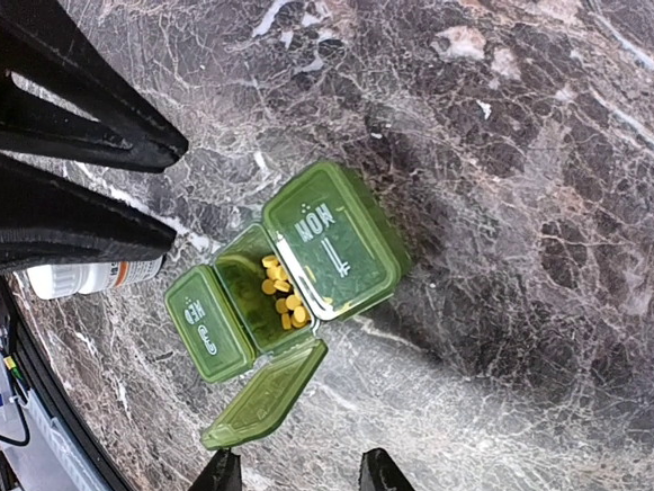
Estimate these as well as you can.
- L/R offset from the fingertips to the white bottle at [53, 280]: 3.8 inches to the left
- the box at [336, 242] fingertip range: 2.4 inches
- gripper approach offset of the lid at [213, 335]: 1.9 inches
- gripper approach offset of the white bottle: 2.0 inches
